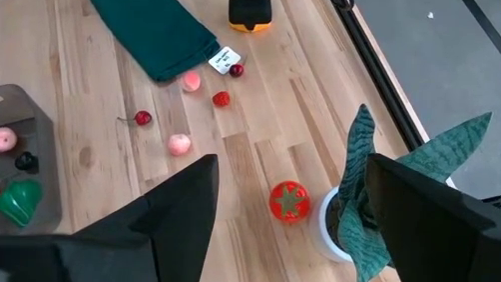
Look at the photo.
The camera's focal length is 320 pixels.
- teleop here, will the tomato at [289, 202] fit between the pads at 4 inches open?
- yes
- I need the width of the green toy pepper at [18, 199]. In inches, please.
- 1.7 inches
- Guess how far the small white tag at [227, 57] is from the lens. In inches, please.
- 21.8 inches
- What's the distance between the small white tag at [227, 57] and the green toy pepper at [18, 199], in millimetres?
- 349 millimetres
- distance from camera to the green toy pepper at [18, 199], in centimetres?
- 39.2 centimetres
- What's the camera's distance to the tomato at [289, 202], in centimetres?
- 42.2 centimetres
